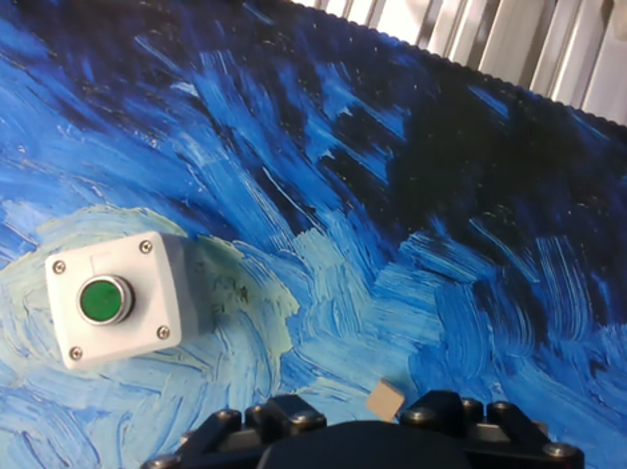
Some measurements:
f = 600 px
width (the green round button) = 0.9in
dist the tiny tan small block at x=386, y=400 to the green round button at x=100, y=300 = 7.2in
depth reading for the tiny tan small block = 15.5in
